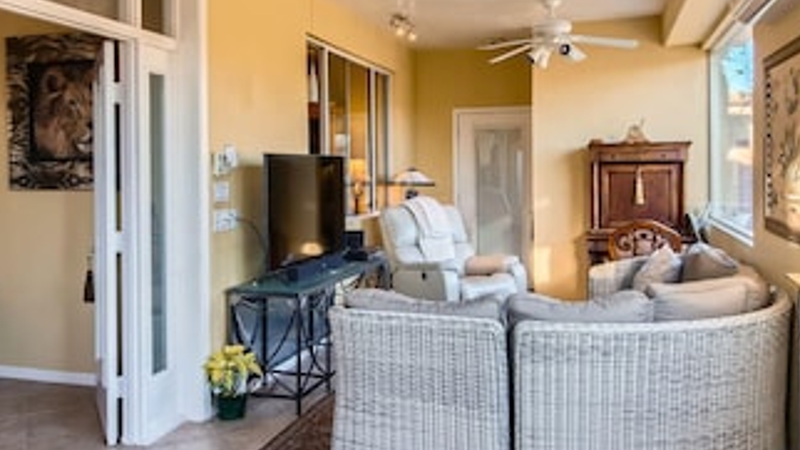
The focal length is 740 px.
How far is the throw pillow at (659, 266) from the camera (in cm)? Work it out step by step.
Opposite edges: (633, 276), (678, 276)
Actual size ~ 24.4 cm
Size in the image = 678 - 633 = 45 px
Distance from the camera = focal length * actual size / size in the image = 740 * 24.4 / 45 = 401.2 cm
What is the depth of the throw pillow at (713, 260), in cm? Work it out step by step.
Opposite edges: (680, 272), (741, 266)
Actual size ~ 31.8 cm
Size in the image = sqrt((741 - 680)**2 + (272 - 266)**2) = 61 px
Distance from the camera = focal length * actual size / size in the image = 740 * 31.8 / 61 = 385.8 cm
